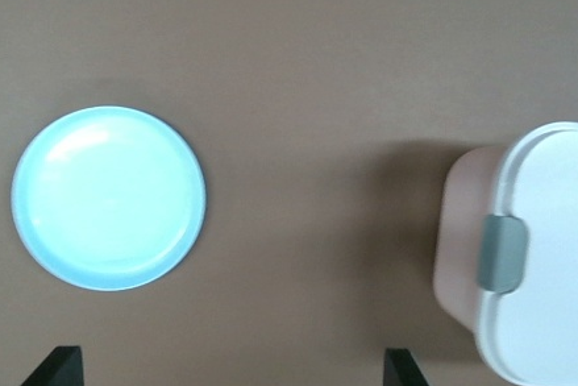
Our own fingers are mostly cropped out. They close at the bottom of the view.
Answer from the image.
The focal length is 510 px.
Next target the blue plate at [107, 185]: what gripper-frame move gets the fingertips there? Answer in inches. Leave out the unit. Use signs: + is left and down and forward. [5.9, -1.2, 14.0]
